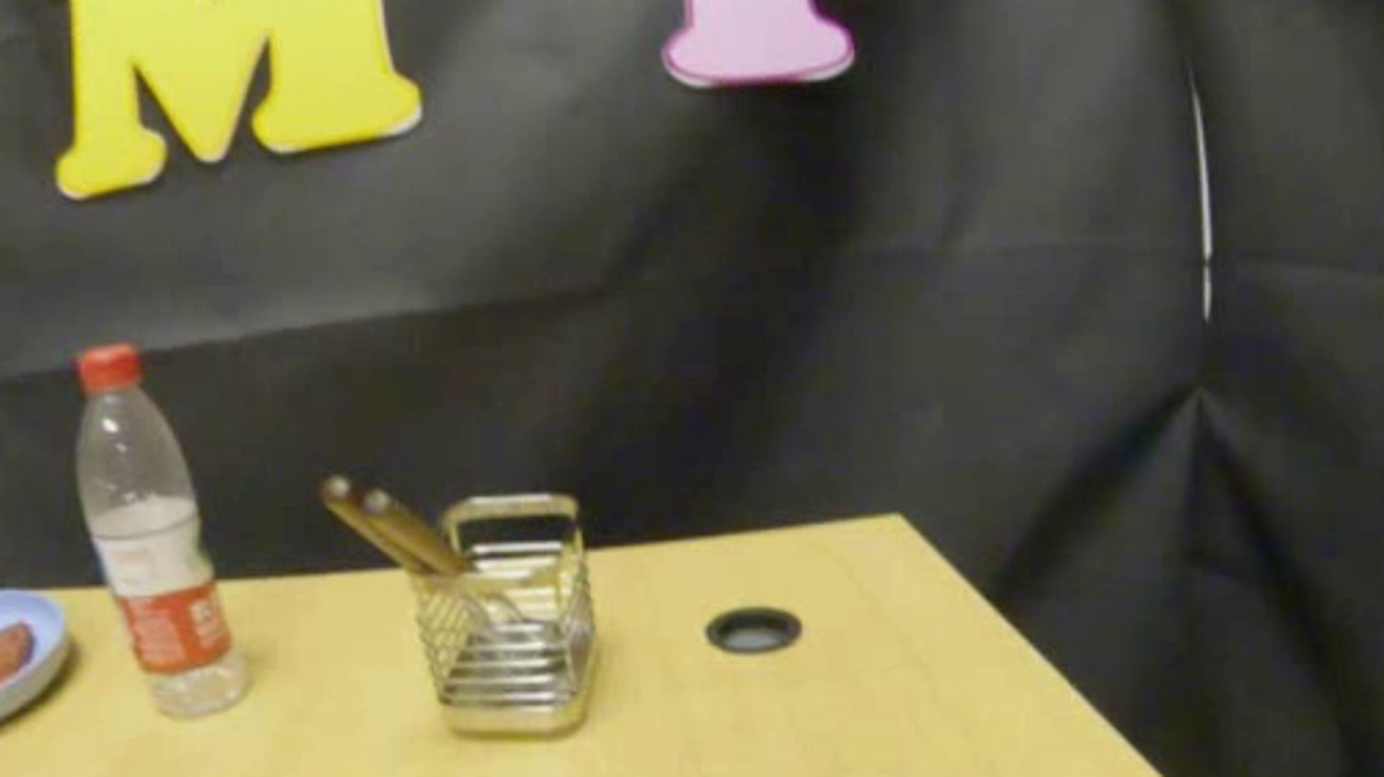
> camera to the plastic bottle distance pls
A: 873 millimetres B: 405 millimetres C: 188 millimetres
B
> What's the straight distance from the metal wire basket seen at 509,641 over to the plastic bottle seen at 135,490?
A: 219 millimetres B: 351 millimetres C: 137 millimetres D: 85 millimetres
A
